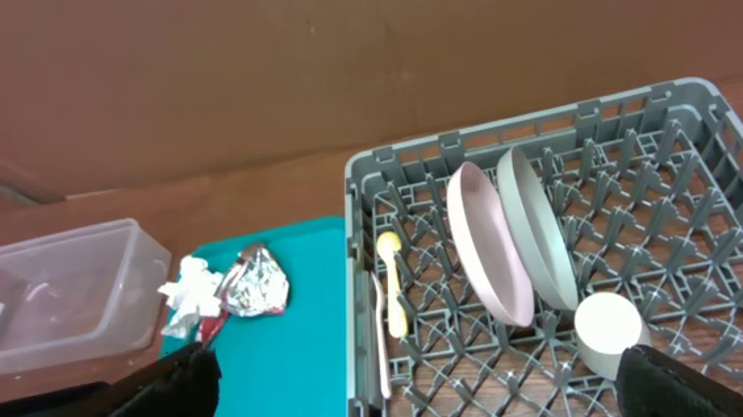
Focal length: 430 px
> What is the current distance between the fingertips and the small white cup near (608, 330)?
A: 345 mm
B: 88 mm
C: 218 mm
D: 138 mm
A: 345 mm
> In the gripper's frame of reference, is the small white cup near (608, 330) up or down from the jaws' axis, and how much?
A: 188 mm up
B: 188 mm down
B: 188 mm down
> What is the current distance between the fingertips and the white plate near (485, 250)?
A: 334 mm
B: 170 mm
A: 334 mm
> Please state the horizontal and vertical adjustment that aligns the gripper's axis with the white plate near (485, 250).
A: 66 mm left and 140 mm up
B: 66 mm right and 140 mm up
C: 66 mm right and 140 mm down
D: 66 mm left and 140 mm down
C: 66 mm right and 140 mm down
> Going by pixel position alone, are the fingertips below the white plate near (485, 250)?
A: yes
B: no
A: yes
